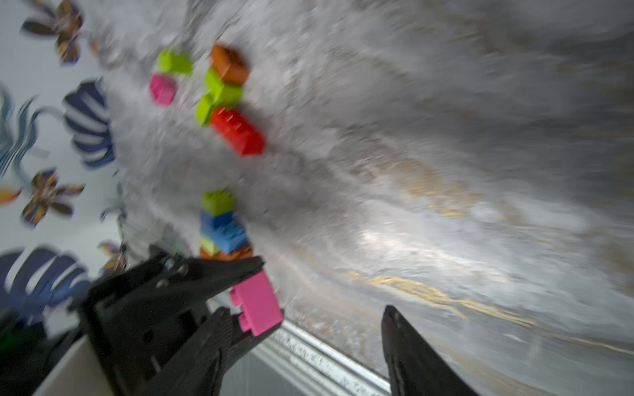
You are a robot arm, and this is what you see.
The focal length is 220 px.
Depth-wise, the surface at <381, 379> exceeds the surface at <101, 300> by 9.0 cm.
Depth-wise, the surface at <245, 64> exceeds the surface at <511, 306> by 10.0 cm.
Depth-wise, the surface at <168, 249> exceeds the surface at <473, 236> by 31.8 cm.
The straight-line distance between the surface at <381, 379> and the surface at <101, 300> is 25.5 cm.
The z-distance from the camera to the surface at <558, 376> is 15.0 cm.
distance from the surface at <473, 236> to the surface at <558, 376> is roughly 9.9 cm
